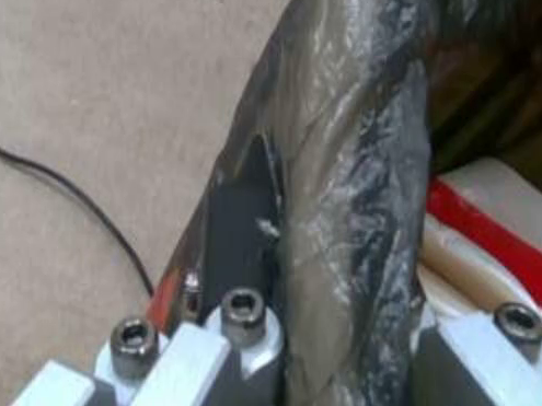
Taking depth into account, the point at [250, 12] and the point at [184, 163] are 7.3 inches apart.
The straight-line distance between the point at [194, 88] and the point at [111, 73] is 4.3 inches.
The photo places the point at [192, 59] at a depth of 25.6 inches.
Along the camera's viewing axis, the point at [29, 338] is 20.4 inches out.
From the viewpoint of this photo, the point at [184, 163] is 23.2 inches away.
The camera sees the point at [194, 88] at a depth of 24.9 inches.
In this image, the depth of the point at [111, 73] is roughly 25.5 inches.
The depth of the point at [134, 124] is 24.2 inches.
